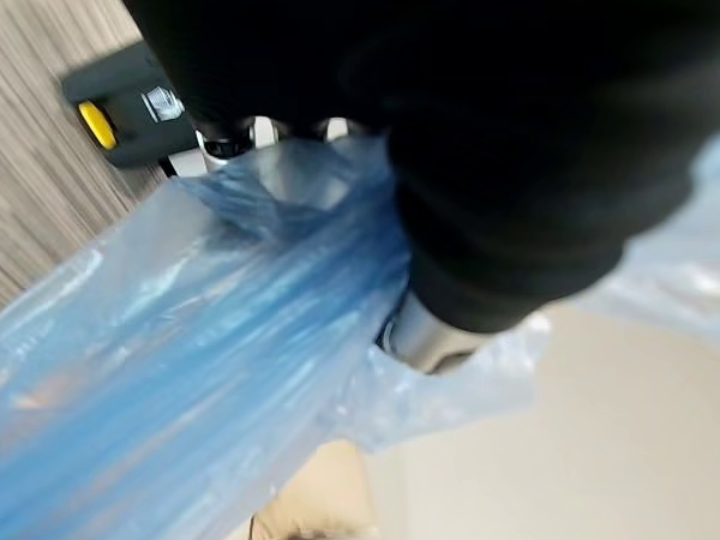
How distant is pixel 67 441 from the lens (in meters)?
0.115

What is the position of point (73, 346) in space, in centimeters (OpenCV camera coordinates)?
(-9.3, 2.5, 12.2)

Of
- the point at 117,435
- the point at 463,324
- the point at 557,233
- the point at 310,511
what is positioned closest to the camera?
the point at 557,233

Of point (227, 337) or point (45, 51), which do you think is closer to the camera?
point (227, 337)

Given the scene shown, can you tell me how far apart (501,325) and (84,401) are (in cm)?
12.7

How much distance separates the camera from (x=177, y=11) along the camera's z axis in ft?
0.279

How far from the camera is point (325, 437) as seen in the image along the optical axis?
15.5 cm

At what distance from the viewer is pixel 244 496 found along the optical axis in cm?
14.0

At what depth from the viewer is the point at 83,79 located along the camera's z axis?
1.004 meters

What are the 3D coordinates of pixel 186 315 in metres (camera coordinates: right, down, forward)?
(-0.056, 0.015, 0.121)

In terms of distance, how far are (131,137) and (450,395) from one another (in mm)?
1246

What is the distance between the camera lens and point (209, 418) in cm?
12.4

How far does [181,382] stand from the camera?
12.0 centimetres

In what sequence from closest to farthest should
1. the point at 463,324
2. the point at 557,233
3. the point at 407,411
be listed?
1. the point at 557,233
2. the point at 463,324
3. the point at 407,411

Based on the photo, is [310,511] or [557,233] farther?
[310,511]

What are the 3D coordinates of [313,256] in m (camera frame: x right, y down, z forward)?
(-0.014, -0.004, 0.114)

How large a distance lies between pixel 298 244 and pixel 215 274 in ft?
0.097

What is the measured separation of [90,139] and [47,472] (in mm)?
1256

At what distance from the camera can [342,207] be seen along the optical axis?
0.100 meters

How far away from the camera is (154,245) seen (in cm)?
13.2

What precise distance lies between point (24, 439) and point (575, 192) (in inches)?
6.68

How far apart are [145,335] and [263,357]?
39 millimetres

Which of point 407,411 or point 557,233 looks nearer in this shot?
point 557,233
